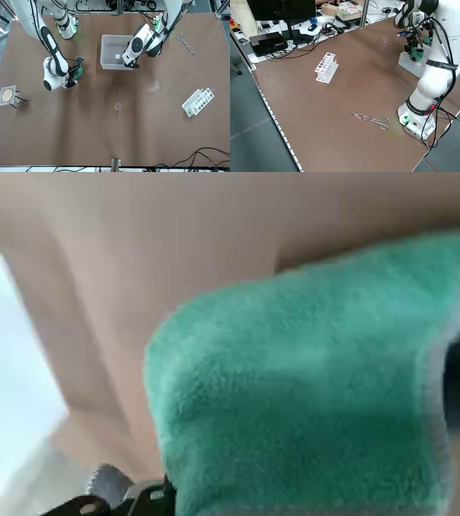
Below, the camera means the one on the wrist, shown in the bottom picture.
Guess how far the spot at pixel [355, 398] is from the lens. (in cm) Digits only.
10.0
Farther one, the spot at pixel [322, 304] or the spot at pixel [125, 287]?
spot at pixel [125, 287]
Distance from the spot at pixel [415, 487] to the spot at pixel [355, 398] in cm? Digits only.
2.3
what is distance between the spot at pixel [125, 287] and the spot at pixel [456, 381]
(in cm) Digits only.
16.0
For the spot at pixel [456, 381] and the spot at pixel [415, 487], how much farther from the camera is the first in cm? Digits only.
3.5
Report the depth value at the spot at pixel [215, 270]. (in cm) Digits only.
16.3
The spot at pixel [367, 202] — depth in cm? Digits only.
11.0
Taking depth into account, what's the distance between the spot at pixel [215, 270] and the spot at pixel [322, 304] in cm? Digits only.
6.8
